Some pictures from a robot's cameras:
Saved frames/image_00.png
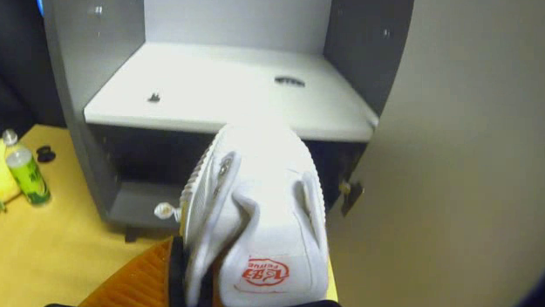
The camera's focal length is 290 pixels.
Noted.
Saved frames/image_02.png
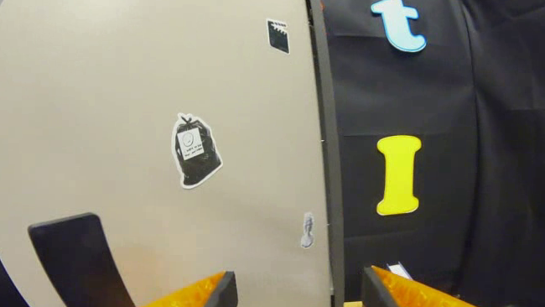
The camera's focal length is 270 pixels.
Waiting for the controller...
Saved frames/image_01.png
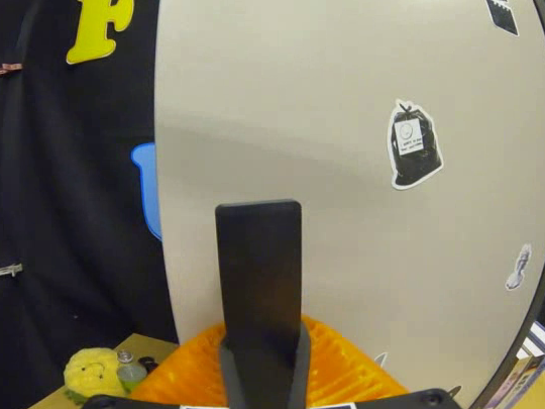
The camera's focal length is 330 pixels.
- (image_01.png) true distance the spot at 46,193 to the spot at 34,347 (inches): 22.8
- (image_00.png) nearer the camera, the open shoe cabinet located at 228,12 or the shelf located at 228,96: shelf
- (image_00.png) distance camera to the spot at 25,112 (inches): 23.6
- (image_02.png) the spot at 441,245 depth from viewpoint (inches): 31.8
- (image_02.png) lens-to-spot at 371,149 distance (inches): 32.0
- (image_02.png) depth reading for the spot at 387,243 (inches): 32.4
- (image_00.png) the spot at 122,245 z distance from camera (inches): 17.4
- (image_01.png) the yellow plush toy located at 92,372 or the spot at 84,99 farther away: spot at 84,99
